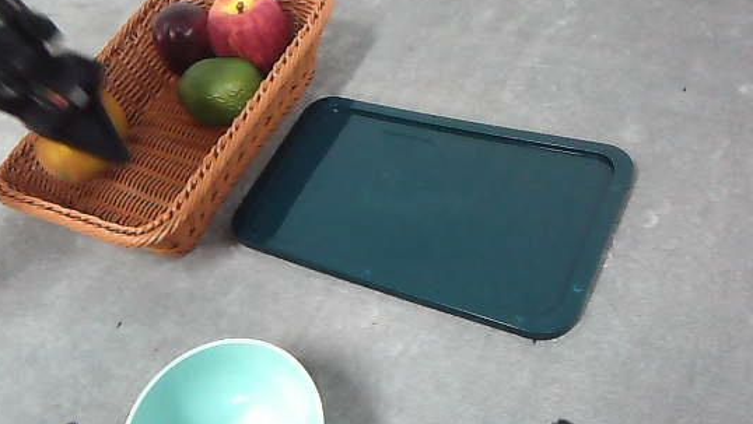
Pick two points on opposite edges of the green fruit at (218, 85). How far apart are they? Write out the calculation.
Actual span ≈ 6.3 cm
Edge pixels: (191, 114), (244, 60)
Span in pixels = √((244 - 191)² + (114 - 60)²) = 76 px
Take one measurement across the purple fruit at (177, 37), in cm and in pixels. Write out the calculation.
Actual span ≈ 5.0 cm
Edge pixels: (157, 46), (207, 25)
Span in pixels = √((207 - 157)² + (46 - 25)²) = 54 px
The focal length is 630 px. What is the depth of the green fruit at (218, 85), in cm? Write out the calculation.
Depth = focal length · actual span / span in pixels = 630 · 6.3 / 76 = 52.2 cm
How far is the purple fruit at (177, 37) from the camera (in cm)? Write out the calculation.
Depth = focal length · actual span / span in pixels = 630 · 5.0 / 54 = 58.3 cm
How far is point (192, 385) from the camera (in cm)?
39.7
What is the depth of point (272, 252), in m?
0.48
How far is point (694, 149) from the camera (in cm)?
44.2
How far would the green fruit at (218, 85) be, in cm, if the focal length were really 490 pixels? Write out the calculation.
Depth = focal length · actual span / span in pixels = 490 · 6.3 / 76 = 40.6 cm
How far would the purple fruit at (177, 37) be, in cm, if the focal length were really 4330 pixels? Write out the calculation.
Depth = focal length · actual span / span in pixels = 4330 · 5.0 / 54 = 400.9 cm
